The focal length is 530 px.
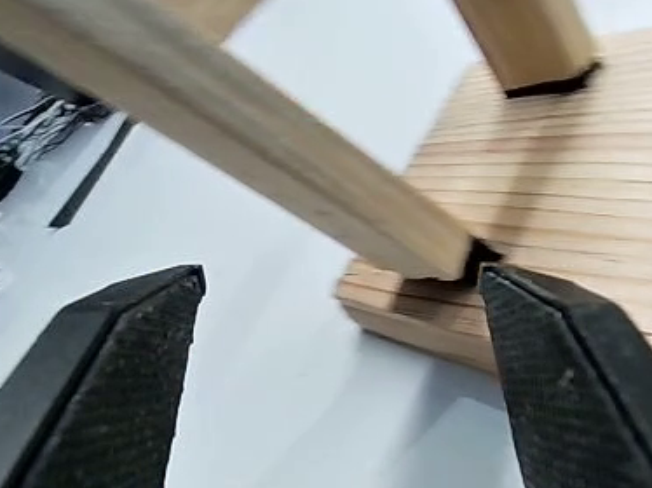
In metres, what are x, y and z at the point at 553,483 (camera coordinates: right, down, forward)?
(0.031, 0.032, 0.072)

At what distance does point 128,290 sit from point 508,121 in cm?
17.2

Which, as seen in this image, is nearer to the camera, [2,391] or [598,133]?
[2,391]

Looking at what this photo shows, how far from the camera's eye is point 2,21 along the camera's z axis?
4.29 inches

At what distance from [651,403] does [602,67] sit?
0.575 feet

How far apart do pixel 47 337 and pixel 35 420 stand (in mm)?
15

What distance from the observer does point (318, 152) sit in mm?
132

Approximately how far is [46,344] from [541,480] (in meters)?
0.070

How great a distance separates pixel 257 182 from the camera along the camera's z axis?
140 mm

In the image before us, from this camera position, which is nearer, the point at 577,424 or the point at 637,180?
the point at 577,424

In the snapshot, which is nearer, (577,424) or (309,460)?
(577,424)

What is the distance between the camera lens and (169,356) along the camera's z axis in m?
0.087

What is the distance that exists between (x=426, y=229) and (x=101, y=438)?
0.107 metres

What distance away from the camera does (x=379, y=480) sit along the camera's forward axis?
177 mm

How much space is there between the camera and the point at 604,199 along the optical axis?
0.161 meters

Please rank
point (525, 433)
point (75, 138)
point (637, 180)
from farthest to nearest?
point (75, 138), point (637, 180), point (525, 433)

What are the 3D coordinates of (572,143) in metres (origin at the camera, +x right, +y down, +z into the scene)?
(0.085, -0.034, 0.182)

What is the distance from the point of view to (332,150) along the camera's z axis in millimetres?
134

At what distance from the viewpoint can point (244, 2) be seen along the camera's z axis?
0.139 meters

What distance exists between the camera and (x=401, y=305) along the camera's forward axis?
0.606 feet

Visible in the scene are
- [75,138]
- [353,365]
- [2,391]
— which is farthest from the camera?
[75,138]

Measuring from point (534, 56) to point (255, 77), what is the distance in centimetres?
12.4

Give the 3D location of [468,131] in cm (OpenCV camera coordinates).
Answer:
(5.9, -4.7, 22.1)
